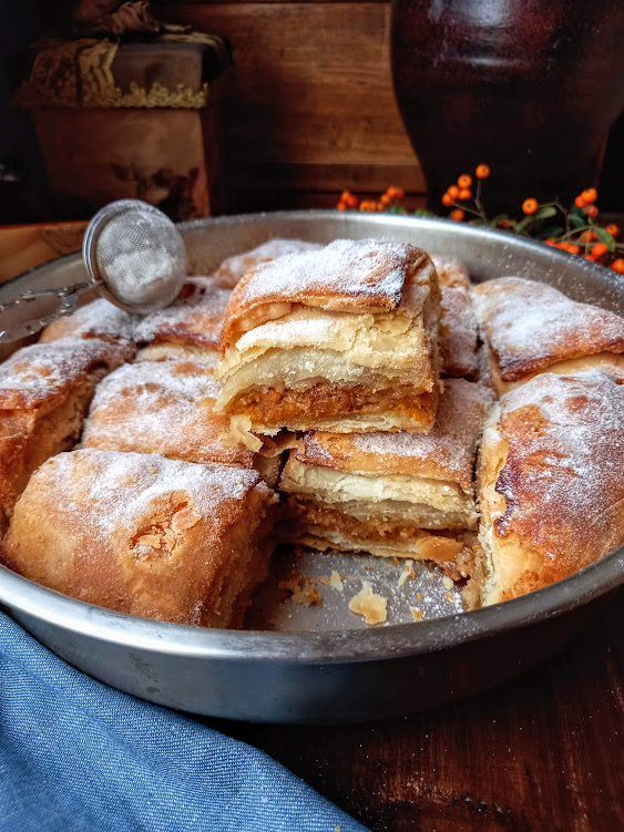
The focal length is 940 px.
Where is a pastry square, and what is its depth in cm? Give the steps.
Location: (335, 341)
Edge pixels: (215, 372), (439, 312)
Span in pixels = √((439 − 215)² + (372 − 312)²) = 232 px
Actual span ≈ 9.3 cm
Depth = focal length × actual span ÷ span in pixels = 940 × 9.3 ÷ 232 = 37.7 cm
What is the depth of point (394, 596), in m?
0.393
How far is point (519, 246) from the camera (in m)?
0.490
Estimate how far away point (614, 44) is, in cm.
47.8
